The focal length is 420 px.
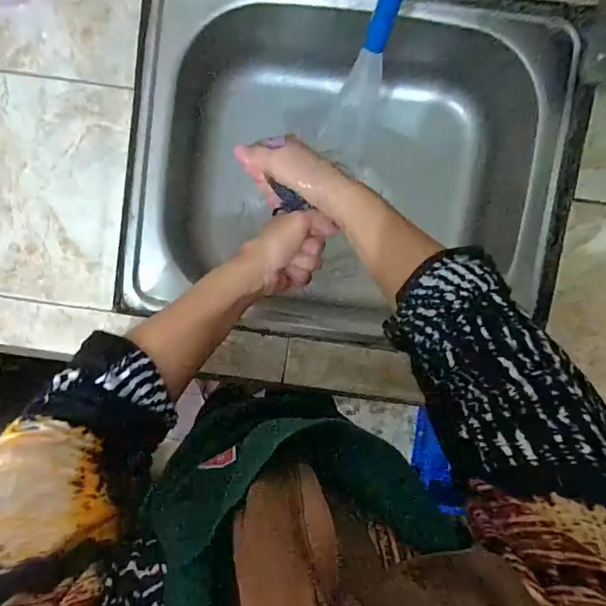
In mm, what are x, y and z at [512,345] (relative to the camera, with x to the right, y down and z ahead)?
(141, 29, 302)

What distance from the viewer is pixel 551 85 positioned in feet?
1.644

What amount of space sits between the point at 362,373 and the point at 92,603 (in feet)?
1.174

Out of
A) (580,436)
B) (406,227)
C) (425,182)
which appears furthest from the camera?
(425,182)

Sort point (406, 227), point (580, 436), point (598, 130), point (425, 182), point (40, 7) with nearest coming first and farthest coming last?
point (580, 436) → point (406, 227) → point (40, 7) → point (598, 130) → point (425, 182)

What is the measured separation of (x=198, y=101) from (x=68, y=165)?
0.587 feet

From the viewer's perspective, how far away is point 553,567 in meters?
0.215

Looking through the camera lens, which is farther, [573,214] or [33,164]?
[573,214]

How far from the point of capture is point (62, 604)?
0.188 m

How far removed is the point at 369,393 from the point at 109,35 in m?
0.494

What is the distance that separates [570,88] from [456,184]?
155 millimetres

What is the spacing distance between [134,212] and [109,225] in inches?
1.31

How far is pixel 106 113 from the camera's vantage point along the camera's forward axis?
17.86 inches

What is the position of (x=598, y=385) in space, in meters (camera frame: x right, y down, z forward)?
(0.328, 0.093, 0.506)

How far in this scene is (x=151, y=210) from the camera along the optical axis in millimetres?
488

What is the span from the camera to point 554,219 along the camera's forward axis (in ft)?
1.670

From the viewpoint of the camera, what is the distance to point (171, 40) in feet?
1.543

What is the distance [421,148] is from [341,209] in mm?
303

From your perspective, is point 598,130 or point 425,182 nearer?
point 598,130

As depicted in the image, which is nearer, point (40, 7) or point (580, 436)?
point (580, 436)

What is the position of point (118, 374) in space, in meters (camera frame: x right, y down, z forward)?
(-0.146, 0.057, 0.316)

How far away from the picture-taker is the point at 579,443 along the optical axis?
258mm

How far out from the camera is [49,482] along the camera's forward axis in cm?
25.0
